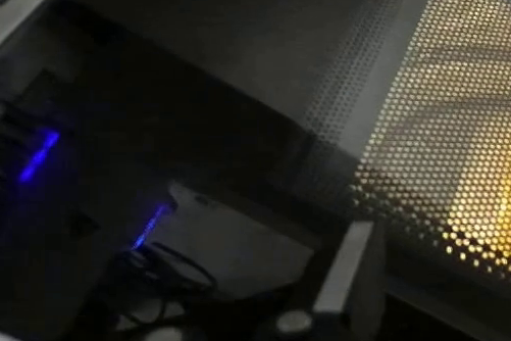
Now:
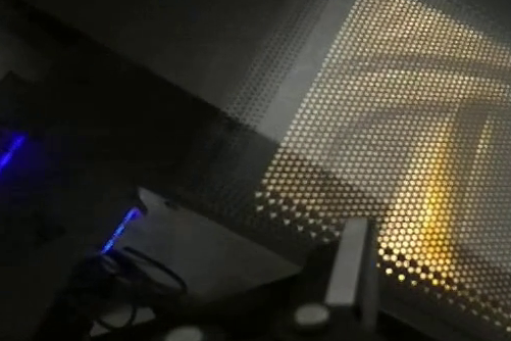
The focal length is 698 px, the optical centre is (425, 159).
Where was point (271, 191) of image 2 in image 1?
[364, 184]
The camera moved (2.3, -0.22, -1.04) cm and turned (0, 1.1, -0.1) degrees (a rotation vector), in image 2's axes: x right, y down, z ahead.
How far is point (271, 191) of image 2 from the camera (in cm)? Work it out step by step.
In image 1: (364, 184)
Lens distortion: small
Without the rotation = (364, 184) rotated by (0, -1.1, 0.1) degrees = (350, 184)
Disparity in x = 350 − 271 = 79 px
Pixels from centre = 350 − 425 = -75 px
Depth = (focal length × move right − pixels from centre × move ahead) ÷ disparity = (698 × 2.3 − (-75) × (-1.04)) ÷ 79 = (1605.4 − 78) ÷ 79 = 1527.4 ÷ 79 = 19.3 cm
